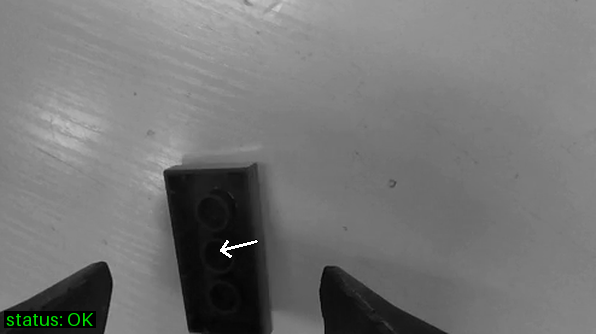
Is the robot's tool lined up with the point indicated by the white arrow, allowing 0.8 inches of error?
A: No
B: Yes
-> B
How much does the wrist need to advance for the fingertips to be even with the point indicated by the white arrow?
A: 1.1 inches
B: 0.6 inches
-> B
